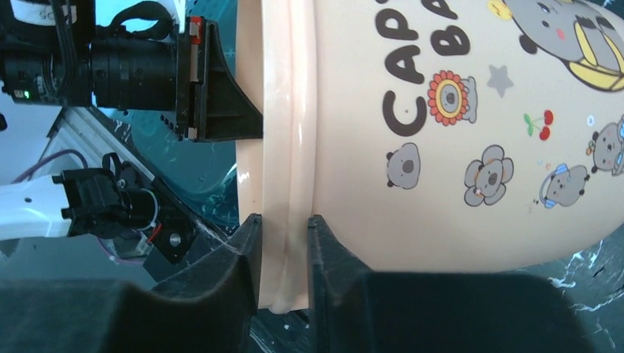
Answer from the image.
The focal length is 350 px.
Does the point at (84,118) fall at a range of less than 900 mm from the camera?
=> yep
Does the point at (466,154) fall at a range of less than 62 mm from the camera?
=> nope
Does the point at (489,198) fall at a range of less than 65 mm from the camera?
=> nope
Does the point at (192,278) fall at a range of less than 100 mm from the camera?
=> yep
